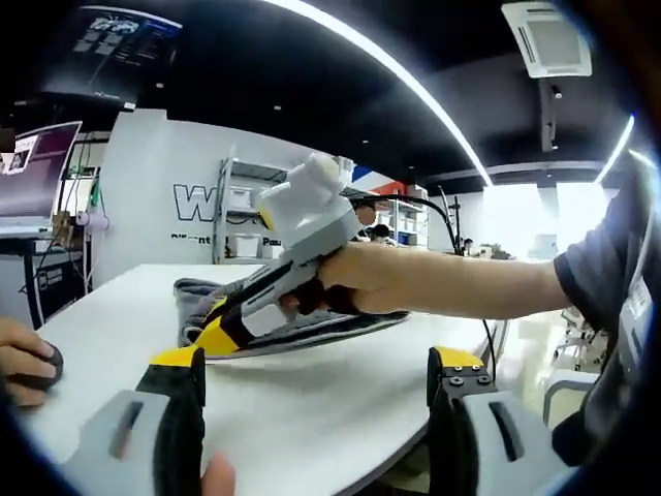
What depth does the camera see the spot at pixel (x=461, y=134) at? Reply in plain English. The distance from the camera to the spot at pixel (x=461, y=134) is 2.54 m.
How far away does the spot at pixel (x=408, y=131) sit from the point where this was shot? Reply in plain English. The image puts the spot at pixel (x=408, y=131) at a depth of 3.35 m.
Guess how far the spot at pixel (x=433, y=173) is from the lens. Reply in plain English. Relative to the camera, the spot at pixel (x=433, y=173) sits at a depth of 5.06 m.
